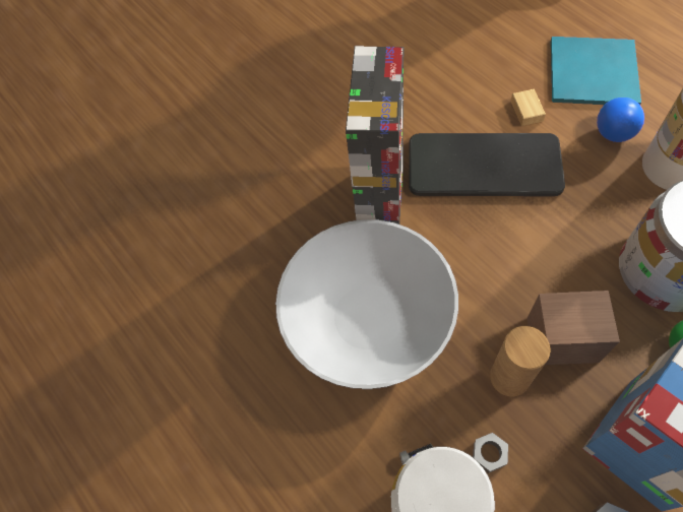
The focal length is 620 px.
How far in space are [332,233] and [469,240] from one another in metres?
0.133

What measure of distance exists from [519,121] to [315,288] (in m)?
0.282

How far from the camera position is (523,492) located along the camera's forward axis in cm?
48.3

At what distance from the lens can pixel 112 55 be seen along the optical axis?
2.414 feet

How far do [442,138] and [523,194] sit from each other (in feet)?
0.333

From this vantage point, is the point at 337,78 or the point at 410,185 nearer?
the point at 410,185

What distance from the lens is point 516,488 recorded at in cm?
48.4

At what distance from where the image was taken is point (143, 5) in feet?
2.528

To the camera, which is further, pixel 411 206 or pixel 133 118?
pixel 133 118

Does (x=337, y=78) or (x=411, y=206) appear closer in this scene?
(x=411, y=206)

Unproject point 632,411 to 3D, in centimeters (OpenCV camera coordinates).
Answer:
(18.7, 10.0, 39.2)

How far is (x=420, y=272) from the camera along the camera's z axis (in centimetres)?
55.5

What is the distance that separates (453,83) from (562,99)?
116 millimetres

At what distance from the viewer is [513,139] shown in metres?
0.625

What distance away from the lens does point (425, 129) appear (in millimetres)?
650

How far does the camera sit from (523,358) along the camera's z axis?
0.450 m

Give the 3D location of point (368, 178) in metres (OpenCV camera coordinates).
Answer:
(0.022, -0.064, 0.506)

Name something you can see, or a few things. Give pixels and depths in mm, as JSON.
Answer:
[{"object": "ball", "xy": [620, 119], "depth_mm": 589}, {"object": "nut", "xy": [498, 445], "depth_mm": 490}, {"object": "cylinder", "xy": [519, 361], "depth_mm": 449}]
